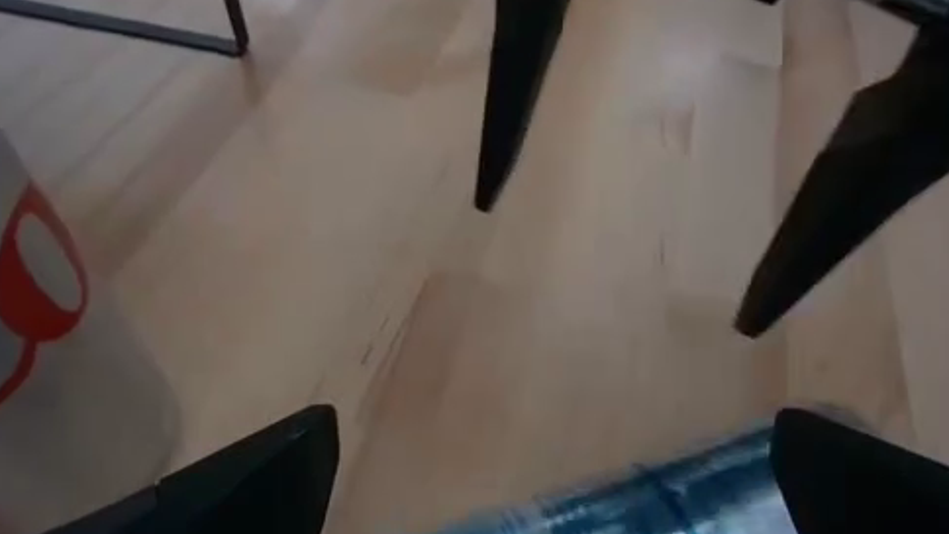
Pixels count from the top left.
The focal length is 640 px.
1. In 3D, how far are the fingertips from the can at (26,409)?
12.4 cm
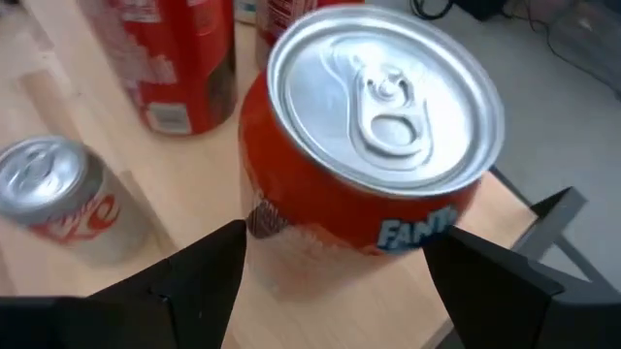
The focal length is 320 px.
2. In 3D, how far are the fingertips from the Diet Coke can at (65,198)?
18.1 cm
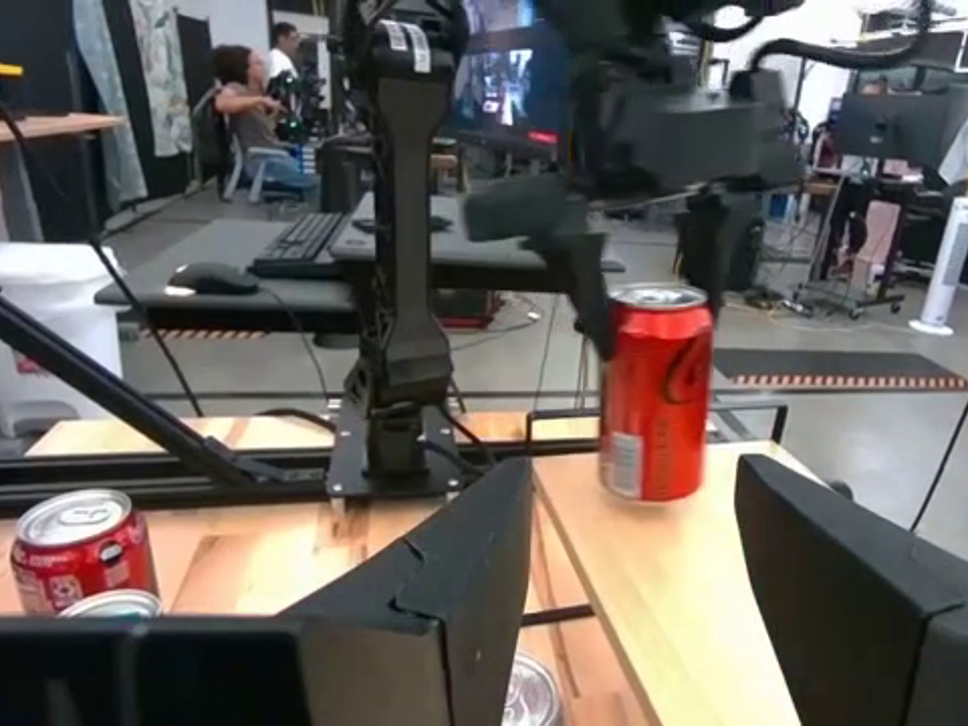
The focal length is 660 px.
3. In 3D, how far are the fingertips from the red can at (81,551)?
39.4 cm
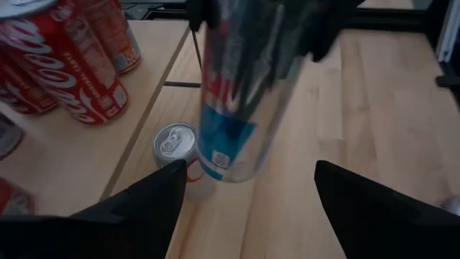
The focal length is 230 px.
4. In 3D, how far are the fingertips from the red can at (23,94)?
27.8 cm
